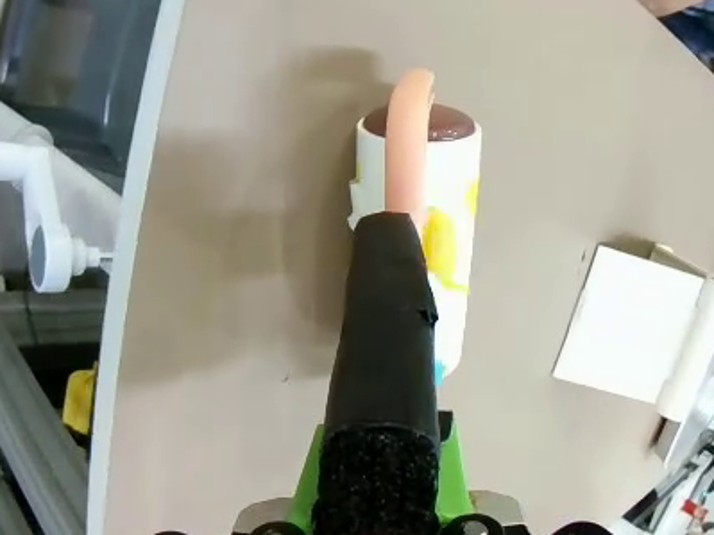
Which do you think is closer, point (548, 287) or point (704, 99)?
point (548, 287)

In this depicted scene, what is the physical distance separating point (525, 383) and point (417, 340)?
0.327m

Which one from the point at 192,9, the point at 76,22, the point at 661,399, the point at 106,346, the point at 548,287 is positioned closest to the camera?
the point at 192,9

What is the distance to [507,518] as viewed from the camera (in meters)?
0.115

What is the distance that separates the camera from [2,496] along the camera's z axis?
0.808 meters

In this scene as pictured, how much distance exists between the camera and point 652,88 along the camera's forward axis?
41.9 centimetres

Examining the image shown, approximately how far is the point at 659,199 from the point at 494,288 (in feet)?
0.773

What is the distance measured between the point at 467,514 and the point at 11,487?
3.099 ft

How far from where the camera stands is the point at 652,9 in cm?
52.3

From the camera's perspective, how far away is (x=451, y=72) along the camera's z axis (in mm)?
269

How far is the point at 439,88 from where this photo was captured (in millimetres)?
267

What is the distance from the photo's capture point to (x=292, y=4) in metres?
0.204

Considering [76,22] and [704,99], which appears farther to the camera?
[76,22]

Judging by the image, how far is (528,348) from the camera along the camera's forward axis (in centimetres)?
41.5

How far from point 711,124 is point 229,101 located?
20.28 inches

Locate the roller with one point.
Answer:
(426,244)

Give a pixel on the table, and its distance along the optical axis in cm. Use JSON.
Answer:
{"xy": [274, 81], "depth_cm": 21.1}

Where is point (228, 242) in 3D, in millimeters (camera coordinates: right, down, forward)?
(-45, -9, 222)

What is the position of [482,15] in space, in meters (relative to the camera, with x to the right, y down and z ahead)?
(0.056, -0.112, 0.269)
